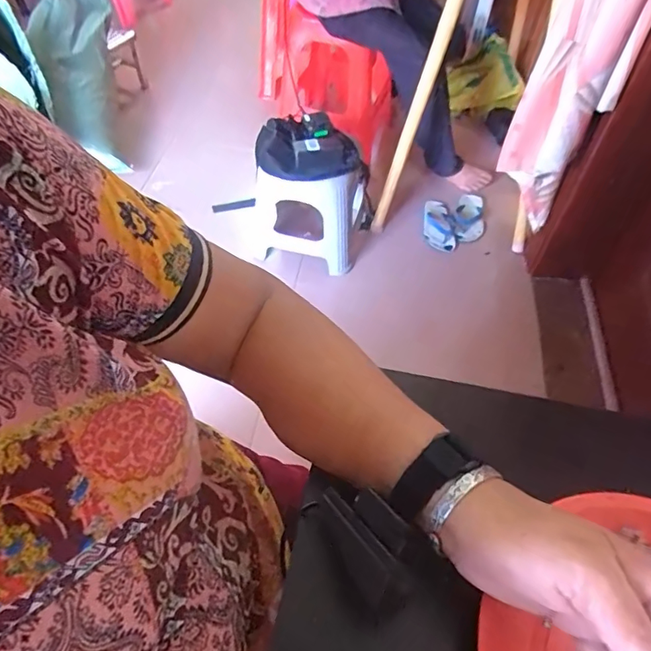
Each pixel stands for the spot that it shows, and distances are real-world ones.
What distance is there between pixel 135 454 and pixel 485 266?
5.234 ft

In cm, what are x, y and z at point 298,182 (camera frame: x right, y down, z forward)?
(-7.4, -39.5, 134.6)

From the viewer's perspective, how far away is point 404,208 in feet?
6.028

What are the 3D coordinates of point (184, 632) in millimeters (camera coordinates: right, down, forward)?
(-78, 171, 272)

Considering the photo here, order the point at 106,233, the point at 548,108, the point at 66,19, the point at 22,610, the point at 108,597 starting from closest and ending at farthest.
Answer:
the point at 22,610, the point at 108,597, the point at 106,233, the point at 548,108, the point at 66,19

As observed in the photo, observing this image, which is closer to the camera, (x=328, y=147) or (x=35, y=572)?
(x=35, y=572)

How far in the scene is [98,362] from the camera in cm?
23.7

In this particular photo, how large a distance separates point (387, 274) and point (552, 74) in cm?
95.1

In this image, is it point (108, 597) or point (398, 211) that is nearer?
point (108, 597)

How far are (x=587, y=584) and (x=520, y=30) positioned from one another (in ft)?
8.510

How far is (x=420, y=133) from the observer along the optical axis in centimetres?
178.6

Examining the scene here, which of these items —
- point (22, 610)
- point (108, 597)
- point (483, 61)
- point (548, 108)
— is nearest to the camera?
point (22, 610)

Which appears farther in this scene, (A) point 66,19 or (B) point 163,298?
(A) point 66,19

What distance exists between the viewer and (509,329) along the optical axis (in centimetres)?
167.3

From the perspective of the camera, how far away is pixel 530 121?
124.3 centimetres

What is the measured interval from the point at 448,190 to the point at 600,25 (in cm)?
76.8

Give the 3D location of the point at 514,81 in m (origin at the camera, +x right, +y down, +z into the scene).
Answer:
(0.762, -0.986, 1.971)

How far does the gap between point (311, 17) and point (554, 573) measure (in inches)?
64.91

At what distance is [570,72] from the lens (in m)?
1.076

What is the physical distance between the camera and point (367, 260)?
2.005m

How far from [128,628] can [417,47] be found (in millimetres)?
1563

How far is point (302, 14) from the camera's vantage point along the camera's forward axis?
4.911 feet

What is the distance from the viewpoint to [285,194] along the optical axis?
1.402m
